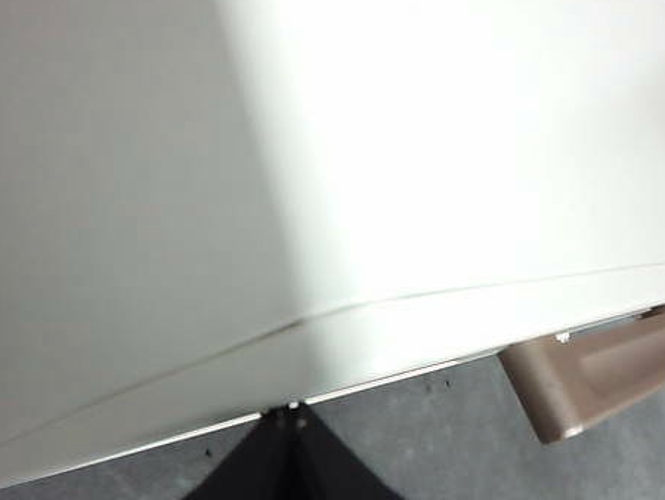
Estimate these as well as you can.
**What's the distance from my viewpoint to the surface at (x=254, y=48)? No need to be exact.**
Roughly 13 cm.

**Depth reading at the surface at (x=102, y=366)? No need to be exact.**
That's 16 cm.

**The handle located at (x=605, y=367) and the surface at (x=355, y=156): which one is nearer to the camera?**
The surface at (x=355, y=156) sits closer.

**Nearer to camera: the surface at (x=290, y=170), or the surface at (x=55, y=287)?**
The surface at (x=290, y=170), it seems.

